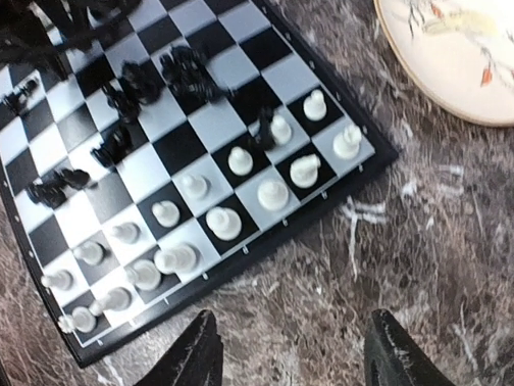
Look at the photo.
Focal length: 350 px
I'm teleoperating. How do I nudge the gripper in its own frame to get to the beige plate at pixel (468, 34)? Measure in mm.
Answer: Right by 162 mm / up by 61 mm / forward by 242 mm.
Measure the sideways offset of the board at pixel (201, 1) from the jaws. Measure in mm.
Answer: Left by 79 mm.
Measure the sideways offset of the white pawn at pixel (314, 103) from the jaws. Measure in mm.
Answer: Right by 14 mm.
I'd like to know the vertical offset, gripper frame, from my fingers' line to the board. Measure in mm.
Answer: Up by 83 mm.
